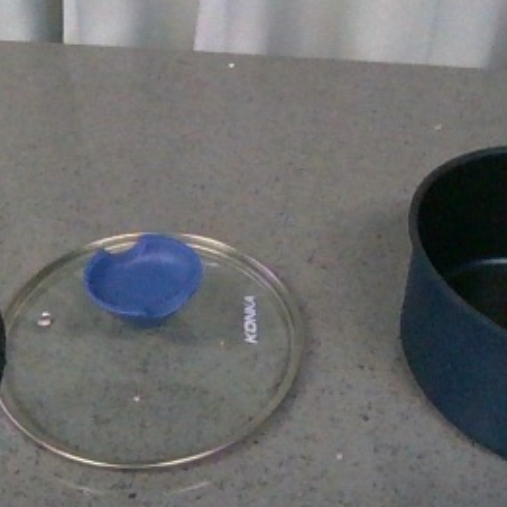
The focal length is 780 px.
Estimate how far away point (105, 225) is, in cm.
51.0
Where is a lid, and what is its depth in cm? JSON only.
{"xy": [117, 382], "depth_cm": 39.5}
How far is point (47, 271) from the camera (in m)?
0.460
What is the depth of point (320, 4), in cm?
72.0
